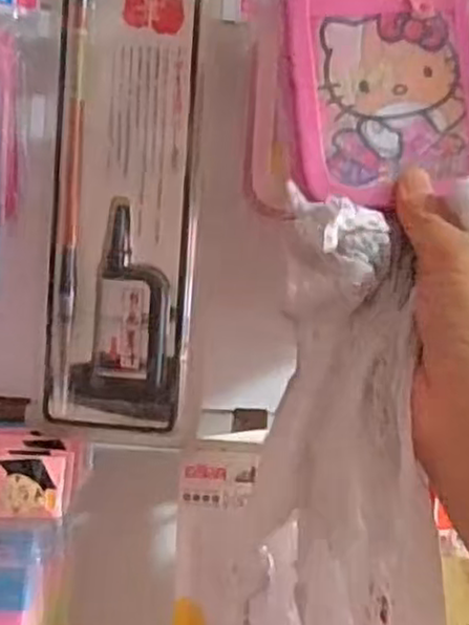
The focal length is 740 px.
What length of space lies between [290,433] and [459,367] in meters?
0.08

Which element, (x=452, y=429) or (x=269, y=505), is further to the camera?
(x=269, y=505)

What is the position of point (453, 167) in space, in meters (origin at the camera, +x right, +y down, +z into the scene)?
(0.098, -0.065, 0.328)

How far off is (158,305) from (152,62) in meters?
0.13

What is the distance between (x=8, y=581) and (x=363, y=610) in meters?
0.23

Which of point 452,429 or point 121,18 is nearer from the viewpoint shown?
point 452,429

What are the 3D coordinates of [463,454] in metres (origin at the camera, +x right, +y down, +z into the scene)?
(0.079, 0.049, 0.252)

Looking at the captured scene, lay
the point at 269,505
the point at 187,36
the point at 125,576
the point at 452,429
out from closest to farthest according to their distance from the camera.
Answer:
the point at 452,429 < the point at 269,505 < the point at 187,36 < the point at 125,576

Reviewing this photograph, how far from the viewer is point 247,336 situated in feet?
1.47

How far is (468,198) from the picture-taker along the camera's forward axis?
0.29 m

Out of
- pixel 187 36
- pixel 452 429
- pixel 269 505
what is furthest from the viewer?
pixel 187 36

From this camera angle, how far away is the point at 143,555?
604 mm

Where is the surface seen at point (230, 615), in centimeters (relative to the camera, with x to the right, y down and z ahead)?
(-0.2, 18.3, 45.0)

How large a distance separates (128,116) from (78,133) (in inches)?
1.16

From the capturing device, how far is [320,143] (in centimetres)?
32.6

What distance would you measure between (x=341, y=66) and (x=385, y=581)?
8.52 inches

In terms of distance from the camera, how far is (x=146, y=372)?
1.348 feet

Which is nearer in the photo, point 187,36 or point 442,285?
point 442,285

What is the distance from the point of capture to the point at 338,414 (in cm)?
29.5

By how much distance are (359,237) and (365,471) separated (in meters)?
0.09

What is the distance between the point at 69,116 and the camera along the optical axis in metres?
0.42

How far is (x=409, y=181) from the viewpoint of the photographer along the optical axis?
31.8 centimetres

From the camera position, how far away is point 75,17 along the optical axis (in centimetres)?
41.2
